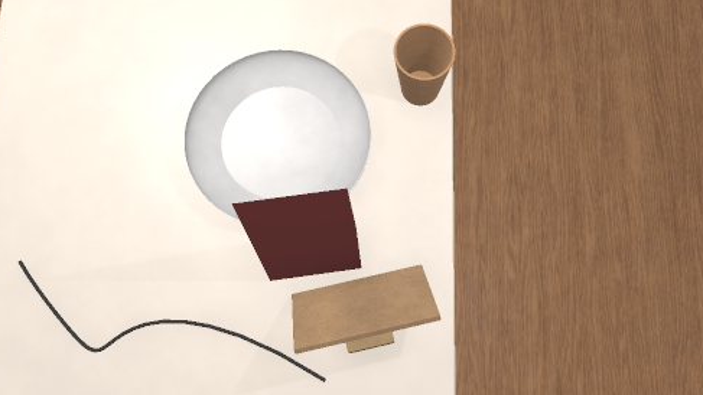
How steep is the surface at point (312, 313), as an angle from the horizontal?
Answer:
49 deg.
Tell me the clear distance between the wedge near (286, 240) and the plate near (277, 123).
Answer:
7 mm.
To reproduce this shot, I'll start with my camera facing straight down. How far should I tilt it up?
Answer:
15 deg.
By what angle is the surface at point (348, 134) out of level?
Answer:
18 deg.
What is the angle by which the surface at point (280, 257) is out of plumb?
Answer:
16 deg.
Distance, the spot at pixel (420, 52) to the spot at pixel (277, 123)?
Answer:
214 mm.
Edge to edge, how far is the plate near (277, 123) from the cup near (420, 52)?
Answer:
52 mm.
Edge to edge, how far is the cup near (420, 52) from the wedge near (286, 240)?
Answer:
176 mm.
